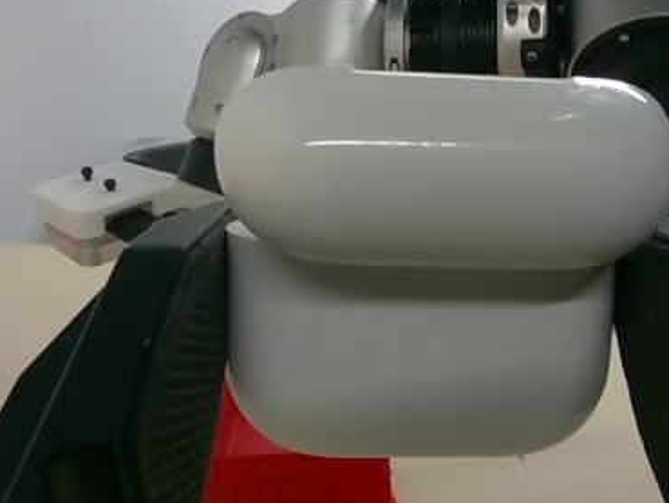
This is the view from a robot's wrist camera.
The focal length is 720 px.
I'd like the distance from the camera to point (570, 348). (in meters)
0.087
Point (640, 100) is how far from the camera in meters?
0.080
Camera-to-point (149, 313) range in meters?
0.070
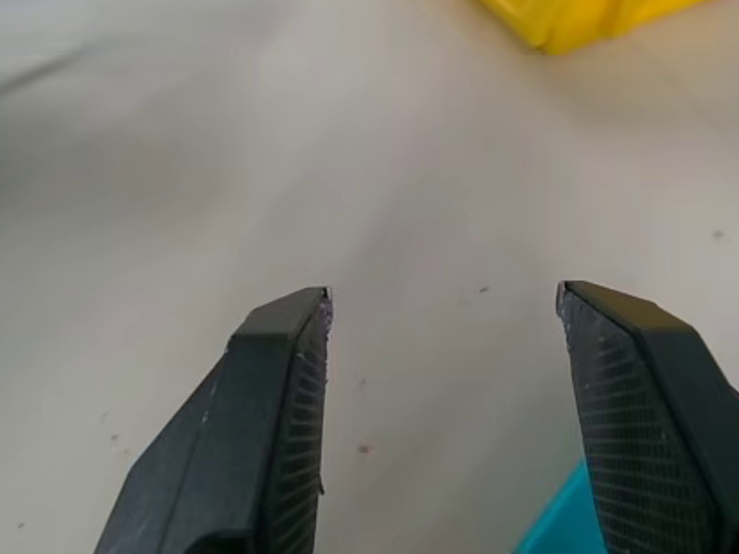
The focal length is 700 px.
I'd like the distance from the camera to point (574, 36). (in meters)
0.311
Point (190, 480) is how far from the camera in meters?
0.064
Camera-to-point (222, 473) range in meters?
0.064
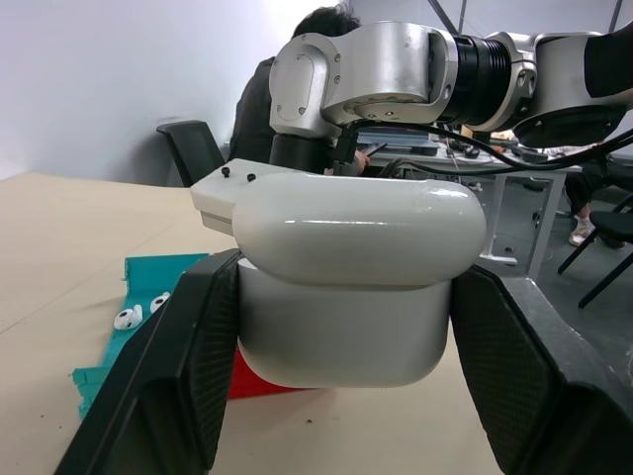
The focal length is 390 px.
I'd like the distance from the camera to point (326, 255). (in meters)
0.074
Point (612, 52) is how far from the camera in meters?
0.230
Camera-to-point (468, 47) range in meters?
0.243
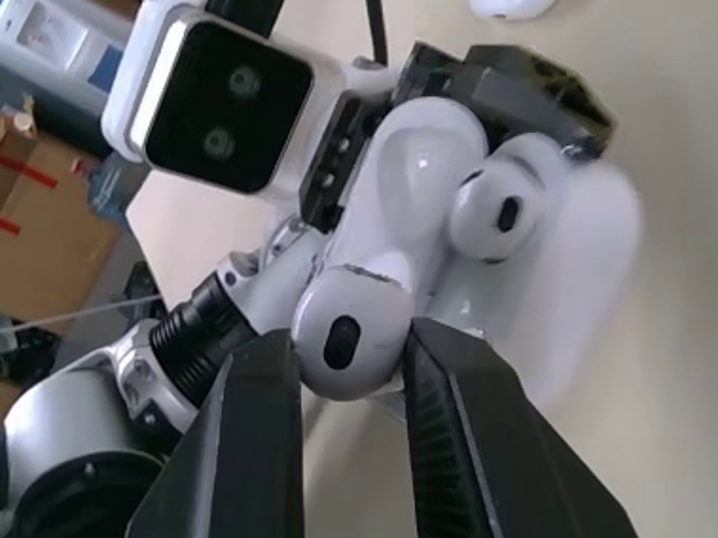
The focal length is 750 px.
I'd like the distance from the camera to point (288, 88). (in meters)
0.201
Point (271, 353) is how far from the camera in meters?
0.087
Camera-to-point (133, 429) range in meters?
0.300
